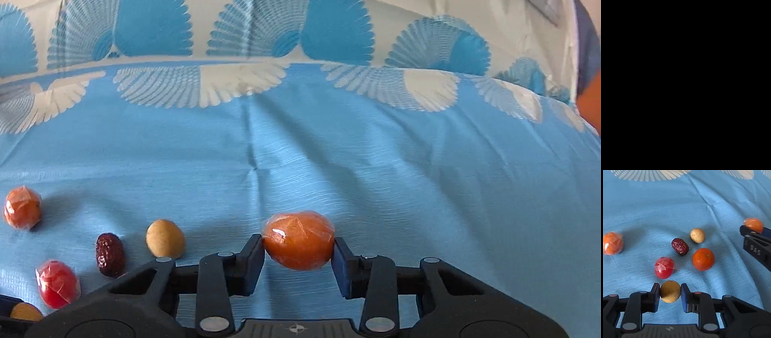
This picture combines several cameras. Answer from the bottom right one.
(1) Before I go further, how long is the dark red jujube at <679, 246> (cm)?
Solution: 3.2
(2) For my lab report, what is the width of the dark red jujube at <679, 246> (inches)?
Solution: 0.9
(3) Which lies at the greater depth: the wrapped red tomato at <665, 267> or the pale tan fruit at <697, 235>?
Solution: pale tan fruit
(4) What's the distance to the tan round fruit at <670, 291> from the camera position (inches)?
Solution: 5.3
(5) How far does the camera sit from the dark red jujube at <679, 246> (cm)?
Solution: 21.9
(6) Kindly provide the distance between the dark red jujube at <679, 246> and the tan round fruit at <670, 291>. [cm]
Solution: 9.7
